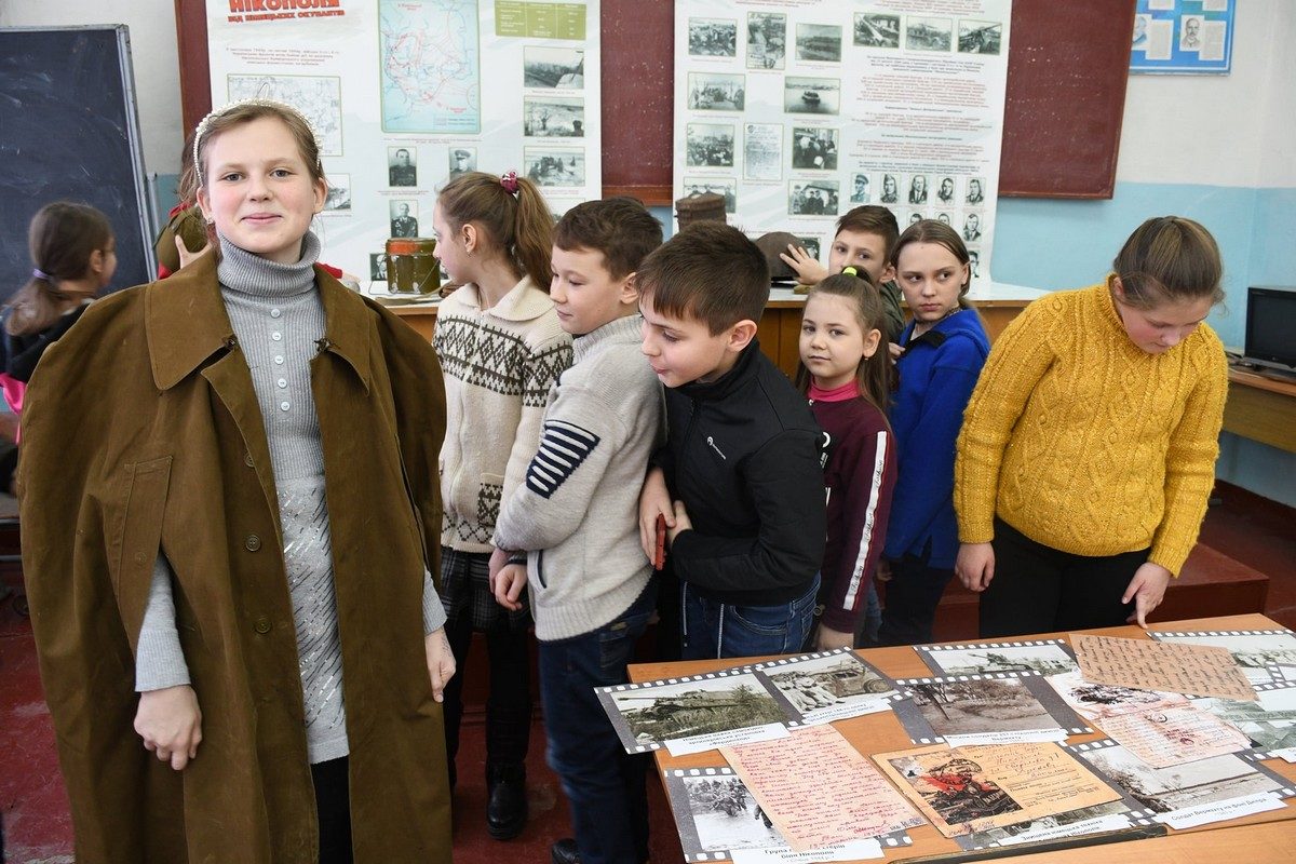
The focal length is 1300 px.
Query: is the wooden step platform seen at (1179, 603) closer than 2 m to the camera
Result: no
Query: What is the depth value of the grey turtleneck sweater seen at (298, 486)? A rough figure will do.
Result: about 1.8 m
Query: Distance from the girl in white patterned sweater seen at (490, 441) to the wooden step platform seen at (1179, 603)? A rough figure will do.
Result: about 2.1 m
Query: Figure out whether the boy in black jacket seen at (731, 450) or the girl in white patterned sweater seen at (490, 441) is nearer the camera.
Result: the boy in black jacket
